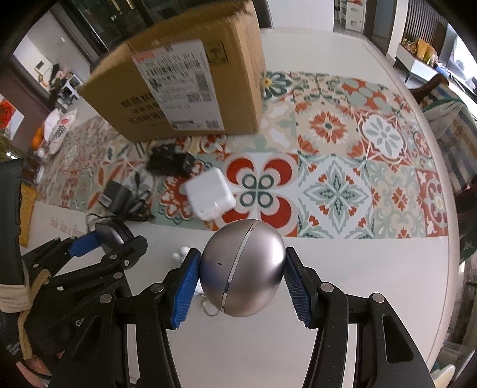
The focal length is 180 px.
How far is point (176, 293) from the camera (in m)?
0.07
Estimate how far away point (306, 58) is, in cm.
27.4
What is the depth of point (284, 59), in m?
0.28
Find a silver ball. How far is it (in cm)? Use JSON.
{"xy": [242, 268], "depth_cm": 9.5}
